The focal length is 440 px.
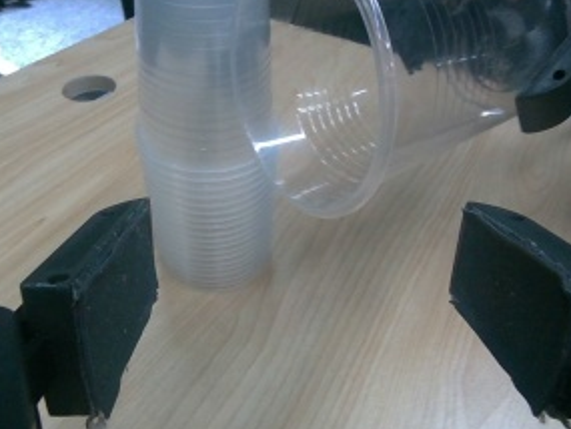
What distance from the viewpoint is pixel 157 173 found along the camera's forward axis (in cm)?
20.1

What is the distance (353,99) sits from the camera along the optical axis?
0.561 ft

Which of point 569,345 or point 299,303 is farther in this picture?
point 299,303

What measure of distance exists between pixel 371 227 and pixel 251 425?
15.5cm

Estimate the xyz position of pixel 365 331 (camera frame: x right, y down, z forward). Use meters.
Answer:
(0.044, 0.066, 0.246)

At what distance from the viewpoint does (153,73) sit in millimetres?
174

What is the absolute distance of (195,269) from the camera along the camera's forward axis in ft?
0.795

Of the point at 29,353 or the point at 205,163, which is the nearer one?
the point at 29,353

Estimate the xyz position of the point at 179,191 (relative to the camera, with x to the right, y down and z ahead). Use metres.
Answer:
(-0.050, -0.011, 0.202)

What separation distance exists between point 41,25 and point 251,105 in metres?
2.089

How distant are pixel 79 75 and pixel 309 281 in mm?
326

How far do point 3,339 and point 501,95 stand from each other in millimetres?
136

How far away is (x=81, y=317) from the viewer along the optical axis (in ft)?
0.220

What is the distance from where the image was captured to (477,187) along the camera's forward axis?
345 mm

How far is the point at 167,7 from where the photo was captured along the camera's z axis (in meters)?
0.155

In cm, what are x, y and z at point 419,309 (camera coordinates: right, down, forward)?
(7.9, 5.6, 26.0)

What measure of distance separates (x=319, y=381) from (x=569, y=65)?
0.173m

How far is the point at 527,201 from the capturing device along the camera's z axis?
0.338 m

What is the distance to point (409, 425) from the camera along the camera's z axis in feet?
0.696

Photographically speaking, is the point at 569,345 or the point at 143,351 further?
the point at 143,351

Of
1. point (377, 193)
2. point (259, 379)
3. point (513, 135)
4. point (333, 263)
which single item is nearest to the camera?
point (259, 379)

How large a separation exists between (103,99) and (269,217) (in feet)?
0.802

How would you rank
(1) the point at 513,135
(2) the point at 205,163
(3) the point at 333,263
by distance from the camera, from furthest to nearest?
(1) the point at 513,135
(3) the point at 333,263
(2) the point at 205,163
